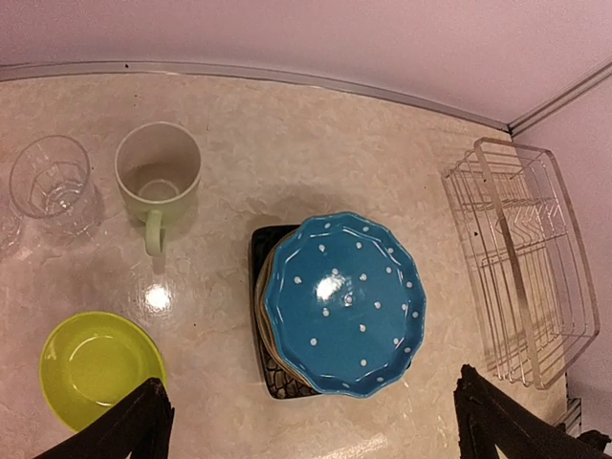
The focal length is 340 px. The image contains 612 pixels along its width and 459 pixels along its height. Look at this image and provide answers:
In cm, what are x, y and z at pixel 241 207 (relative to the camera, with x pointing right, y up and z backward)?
(-7.8, 2.6, -39.6)

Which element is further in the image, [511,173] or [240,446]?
[511,173]

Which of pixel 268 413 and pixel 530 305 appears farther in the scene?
pixel 530 305

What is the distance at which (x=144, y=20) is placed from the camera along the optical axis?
13.81 inches

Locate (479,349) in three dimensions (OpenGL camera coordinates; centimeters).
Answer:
(28.3, -19.6, -48.3)

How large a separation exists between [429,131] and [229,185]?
39.3 cm

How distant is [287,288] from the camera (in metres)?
0.33

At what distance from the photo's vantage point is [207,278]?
0.36 metres

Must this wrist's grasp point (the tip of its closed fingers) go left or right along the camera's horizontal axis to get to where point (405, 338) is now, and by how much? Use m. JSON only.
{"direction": "right", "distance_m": 0.114}

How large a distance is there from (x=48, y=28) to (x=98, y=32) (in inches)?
2.98

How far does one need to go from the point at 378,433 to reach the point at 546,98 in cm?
80.9

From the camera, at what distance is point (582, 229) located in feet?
2.03

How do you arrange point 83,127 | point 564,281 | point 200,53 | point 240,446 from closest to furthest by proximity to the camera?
point 240,446, point 83,127, point 200,53, point 564,281

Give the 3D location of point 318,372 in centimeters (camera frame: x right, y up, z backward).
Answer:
(1.2, -14.0, -31.3)

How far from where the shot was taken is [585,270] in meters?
0.57

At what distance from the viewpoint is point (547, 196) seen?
64.2 centimetres

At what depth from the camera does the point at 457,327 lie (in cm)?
47.5

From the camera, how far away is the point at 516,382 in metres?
0.50

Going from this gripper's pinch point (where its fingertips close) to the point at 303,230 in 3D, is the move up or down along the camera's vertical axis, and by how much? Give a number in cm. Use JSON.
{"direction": "up", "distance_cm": 5.0}

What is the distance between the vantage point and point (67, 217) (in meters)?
0.30

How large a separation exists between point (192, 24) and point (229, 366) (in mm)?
432

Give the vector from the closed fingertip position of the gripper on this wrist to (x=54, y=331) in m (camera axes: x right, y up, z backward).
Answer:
(-0.206, -0.032, -0.119)

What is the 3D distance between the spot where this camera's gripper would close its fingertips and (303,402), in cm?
30.0

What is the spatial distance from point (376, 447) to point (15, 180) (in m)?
0.51

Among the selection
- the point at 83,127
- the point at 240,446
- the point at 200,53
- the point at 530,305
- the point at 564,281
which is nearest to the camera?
the point at 240,446

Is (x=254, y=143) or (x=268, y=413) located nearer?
(x=268, y=413)

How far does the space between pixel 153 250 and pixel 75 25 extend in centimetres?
34.2
